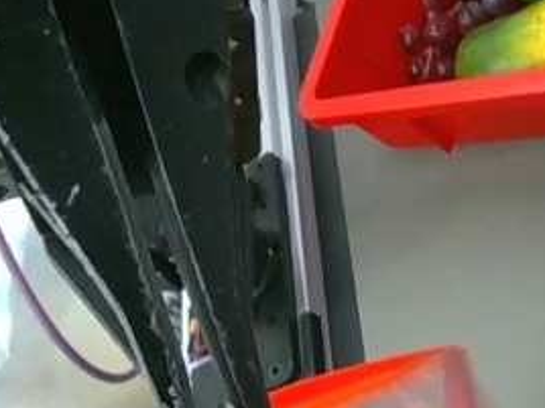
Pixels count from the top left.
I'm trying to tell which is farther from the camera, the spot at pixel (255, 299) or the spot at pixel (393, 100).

The spot at pixel (255, 299).

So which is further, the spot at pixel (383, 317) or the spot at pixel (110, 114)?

The spot at pixel (383, 317).

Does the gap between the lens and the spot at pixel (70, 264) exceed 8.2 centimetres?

Yes.

